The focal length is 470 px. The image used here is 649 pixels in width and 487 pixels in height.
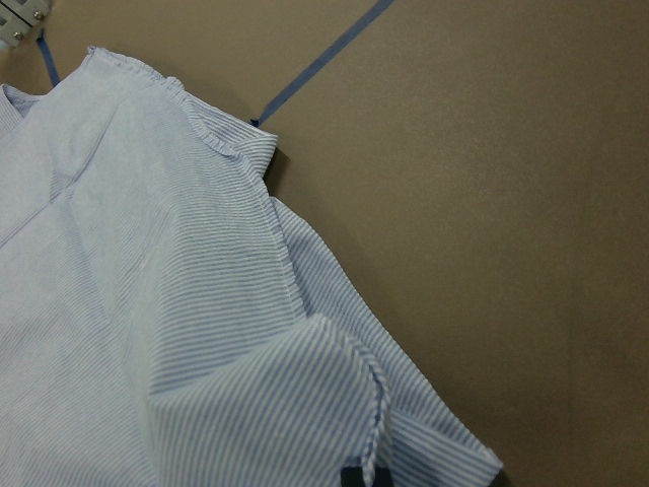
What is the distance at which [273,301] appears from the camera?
0.22m

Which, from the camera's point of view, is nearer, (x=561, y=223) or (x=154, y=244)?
(x=561, y=223)

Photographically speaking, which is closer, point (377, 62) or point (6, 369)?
point (377, 62)

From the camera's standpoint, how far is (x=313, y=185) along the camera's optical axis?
265mm

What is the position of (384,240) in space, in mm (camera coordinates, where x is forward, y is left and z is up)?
(231, -29, 1)

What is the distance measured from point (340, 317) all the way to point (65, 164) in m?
0.30

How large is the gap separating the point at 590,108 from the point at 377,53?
0.408ft

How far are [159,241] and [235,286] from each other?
0.07 m

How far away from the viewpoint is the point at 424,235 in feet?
0.73

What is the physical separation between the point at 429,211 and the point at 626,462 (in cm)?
12.4

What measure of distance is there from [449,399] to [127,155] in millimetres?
277

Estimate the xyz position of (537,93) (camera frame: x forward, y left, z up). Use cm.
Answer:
(22.4, -10.1, 7.1)

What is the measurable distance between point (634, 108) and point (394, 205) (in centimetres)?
11.1

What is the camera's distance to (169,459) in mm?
179

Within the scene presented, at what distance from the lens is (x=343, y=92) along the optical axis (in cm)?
28.1

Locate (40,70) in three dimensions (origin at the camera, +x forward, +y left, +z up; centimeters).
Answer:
(48.9, 29.9, 18.0)

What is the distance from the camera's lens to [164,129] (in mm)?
332

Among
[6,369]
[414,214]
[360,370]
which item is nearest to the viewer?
[360,370]

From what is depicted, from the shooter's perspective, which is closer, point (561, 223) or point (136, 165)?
point (561, 223)

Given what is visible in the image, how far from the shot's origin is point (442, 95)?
24.8cm

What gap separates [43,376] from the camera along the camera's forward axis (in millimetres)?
284

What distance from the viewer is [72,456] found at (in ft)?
0.80

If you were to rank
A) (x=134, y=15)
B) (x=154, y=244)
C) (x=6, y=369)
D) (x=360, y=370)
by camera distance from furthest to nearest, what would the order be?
(x=134, y=15)
(x=6, y=369)
(x=154, y=244)
(x=360, y=370)
